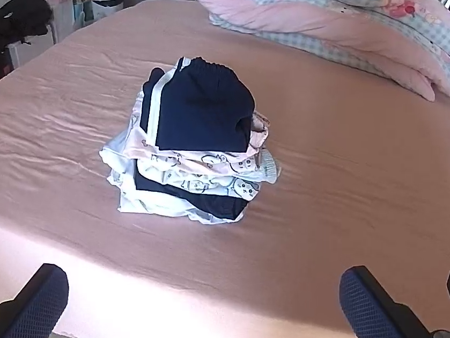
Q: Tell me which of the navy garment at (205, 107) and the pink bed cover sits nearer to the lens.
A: the navy garment
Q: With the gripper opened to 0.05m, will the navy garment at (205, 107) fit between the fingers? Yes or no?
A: no
